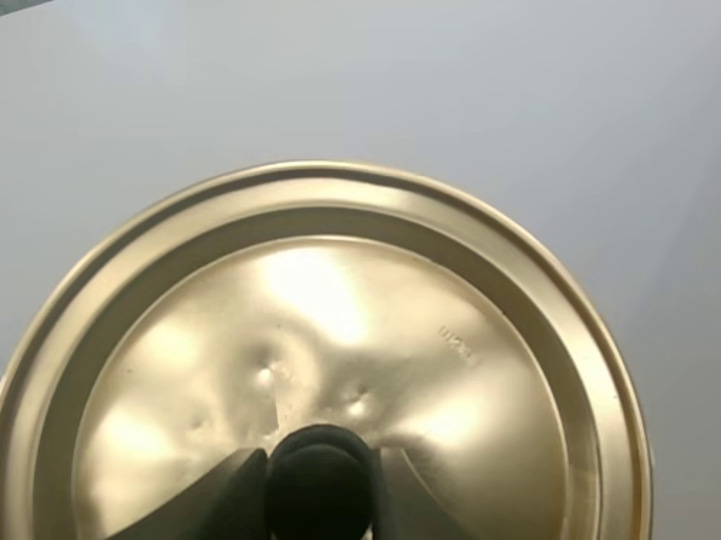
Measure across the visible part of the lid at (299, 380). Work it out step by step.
Physical size ≈ 15.8 cm
Endpoints: (10, 363), (636, 401)
Apparent size = sqrt((636 - 10)^2 + (401 - 363)^2) = 627 px
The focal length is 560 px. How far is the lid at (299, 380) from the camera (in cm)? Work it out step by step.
Depth = focal length * physical size / apparent size = 560 * 15.8 / 627 = 14.1 cm
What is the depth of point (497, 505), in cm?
14.1
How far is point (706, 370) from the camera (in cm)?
57.4
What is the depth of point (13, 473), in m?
0.138
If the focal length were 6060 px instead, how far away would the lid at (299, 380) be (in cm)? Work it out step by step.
Depth = focal length * physical size / apparent size = 6060 * 15.8 / 627 = 152.7 cm
